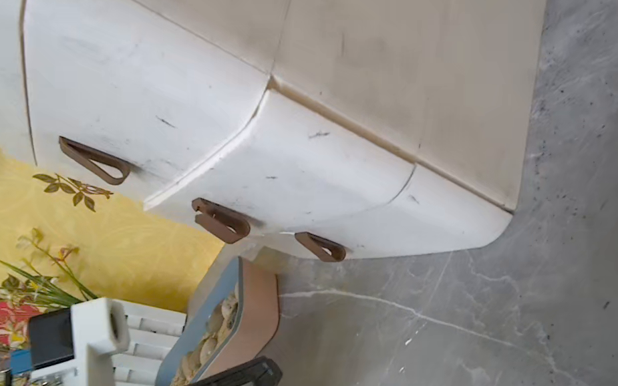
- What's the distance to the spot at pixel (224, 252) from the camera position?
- 25.4 inches
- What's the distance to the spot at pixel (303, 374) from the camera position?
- 14.3 inches
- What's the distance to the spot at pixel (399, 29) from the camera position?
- 8.7 inches
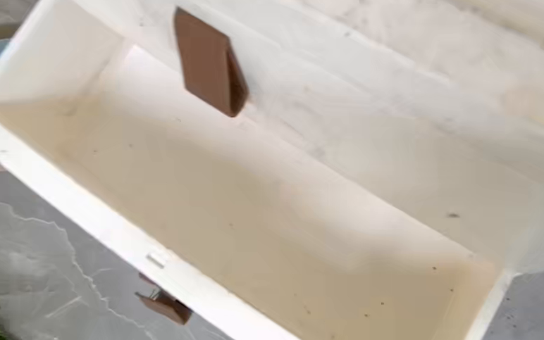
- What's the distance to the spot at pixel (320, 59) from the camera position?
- 5.0 inches
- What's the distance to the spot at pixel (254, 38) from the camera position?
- 5.6 inches
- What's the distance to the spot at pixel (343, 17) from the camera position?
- 4.2 inches
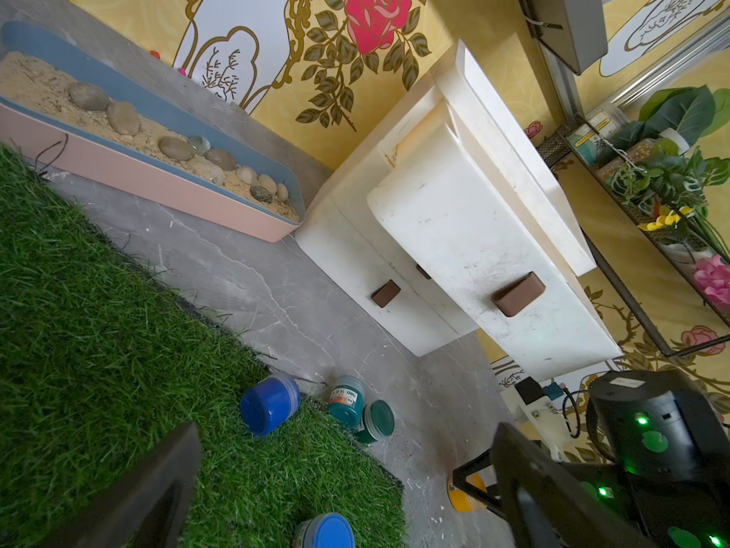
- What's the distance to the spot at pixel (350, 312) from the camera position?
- 16.3 inches
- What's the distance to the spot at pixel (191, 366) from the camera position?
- 8.4 inches
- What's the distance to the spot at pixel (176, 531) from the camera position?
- 3.2 inches
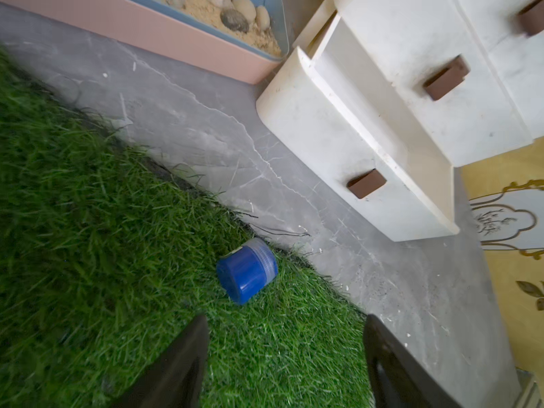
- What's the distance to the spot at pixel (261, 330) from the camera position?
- 7.1 inches
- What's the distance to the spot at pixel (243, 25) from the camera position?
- 8.4 inches
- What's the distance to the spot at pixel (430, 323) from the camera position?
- 12.8 inches
